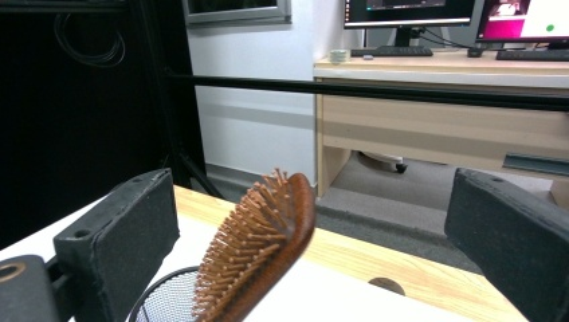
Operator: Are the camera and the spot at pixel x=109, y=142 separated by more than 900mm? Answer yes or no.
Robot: Yes
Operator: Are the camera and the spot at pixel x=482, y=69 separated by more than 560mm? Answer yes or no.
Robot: Yes
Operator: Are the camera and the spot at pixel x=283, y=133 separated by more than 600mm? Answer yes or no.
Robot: Yes
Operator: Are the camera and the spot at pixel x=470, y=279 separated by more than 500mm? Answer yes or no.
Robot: No
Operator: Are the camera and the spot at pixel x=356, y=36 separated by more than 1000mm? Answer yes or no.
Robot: Yes
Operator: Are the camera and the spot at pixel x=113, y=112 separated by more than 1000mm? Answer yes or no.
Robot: Yes
